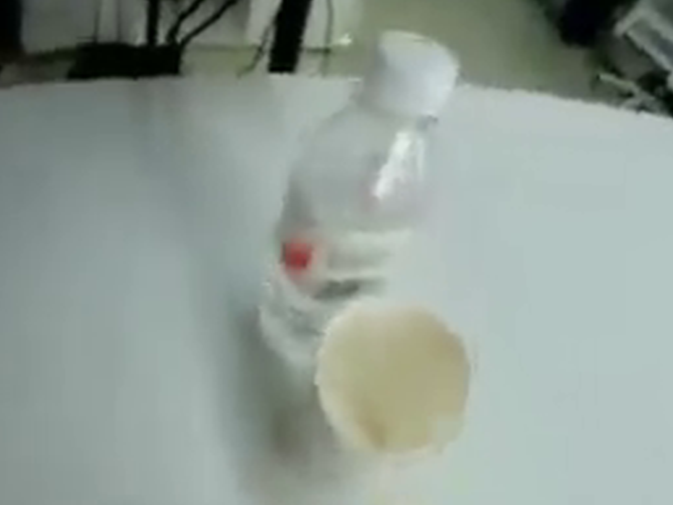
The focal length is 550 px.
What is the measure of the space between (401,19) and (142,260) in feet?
8.239

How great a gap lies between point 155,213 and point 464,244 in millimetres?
217

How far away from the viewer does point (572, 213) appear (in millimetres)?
472

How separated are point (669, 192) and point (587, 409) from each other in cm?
38.1

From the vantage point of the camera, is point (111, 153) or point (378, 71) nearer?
point (378, 71)

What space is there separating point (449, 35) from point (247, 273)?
99.41 inches

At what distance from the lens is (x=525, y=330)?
0.360 m

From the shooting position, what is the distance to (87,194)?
13.03 inches

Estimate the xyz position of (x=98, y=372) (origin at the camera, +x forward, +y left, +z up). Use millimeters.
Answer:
(256, 119, -61)

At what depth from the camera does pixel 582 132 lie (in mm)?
594

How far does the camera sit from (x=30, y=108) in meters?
0.370

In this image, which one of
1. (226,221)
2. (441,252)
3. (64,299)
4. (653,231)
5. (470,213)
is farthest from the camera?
(653,231)

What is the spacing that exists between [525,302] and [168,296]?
24.2cm

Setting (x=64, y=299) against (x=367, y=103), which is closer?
(x=367, y=103)

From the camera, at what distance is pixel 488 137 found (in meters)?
0.512

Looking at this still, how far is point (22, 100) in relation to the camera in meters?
0.375

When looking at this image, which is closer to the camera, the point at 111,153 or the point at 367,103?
the point at 367,103

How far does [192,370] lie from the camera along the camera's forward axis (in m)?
0.274

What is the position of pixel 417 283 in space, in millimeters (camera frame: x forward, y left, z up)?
(359, -53, -20)

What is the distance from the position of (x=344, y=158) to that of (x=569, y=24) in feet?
10.449

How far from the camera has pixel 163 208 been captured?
0.341 m

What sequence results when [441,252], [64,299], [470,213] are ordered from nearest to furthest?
[64,299] < [441,252] < [470,213]

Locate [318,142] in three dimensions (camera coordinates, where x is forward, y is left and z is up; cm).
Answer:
(22.0, 0.7, 4.4)
